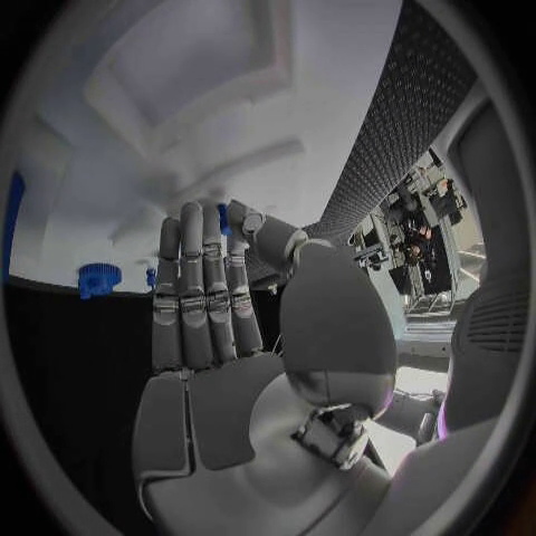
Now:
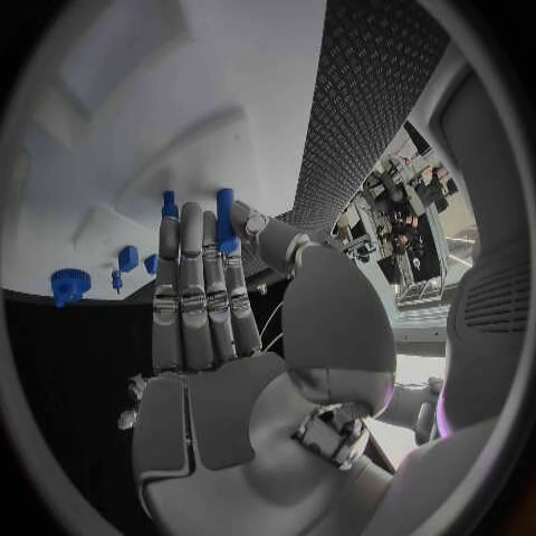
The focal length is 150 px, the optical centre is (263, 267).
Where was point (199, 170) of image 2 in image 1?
[251, 188]
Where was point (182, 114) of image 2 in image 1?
[250, 140]
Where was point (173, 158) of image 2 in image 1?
[232, 176]
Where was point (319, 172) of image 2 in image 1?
[347, 192]
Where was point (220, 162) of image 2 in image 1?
[270, 183]
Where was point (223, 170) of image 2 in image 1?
[272, 189]
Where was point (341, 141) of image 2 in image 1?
[369, 167]
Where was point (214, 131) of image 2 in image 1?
[273, 158]
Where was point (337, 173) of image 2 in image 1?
[362, 192]
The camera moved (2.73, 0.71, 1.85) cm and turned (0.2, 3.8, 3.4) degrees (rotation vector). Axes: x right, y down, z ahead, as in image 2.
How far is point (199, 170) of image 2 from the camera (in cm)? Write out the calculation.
Same point in image 1: (251, 188)
Lens distortion: too large to triangulate
Depth ≈ 9.6 cm
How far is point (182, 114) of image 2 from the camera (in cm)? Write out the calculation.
Same point in image 1: (250, 140)
Lens distortion: too large to triangulate
Depth ≈ 5.8 cm
